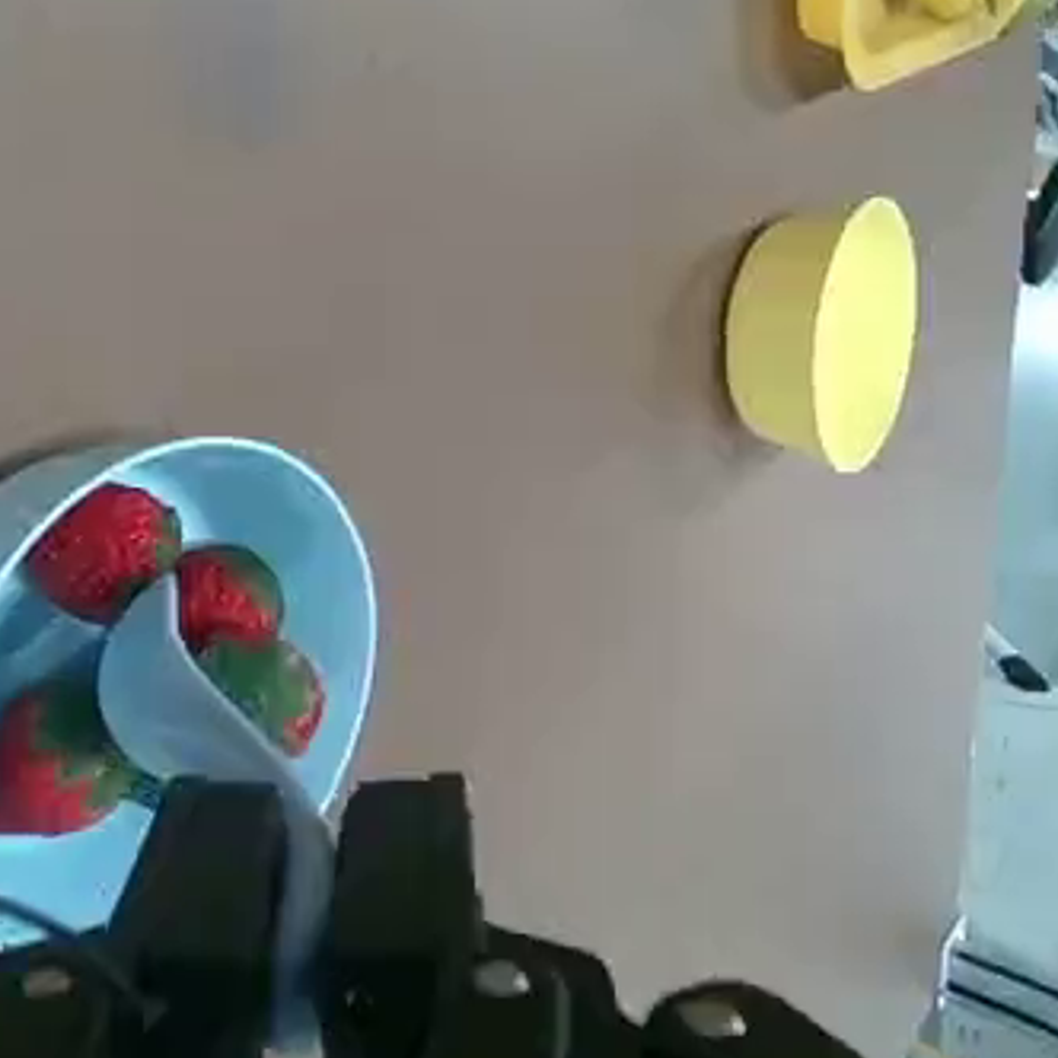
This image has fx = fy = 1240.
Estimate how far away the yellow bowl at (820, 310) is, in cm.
50.9
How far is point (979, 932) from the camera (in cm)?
274.8
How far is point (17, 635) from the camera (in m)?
0.28
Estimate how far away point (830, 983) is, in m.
0.81
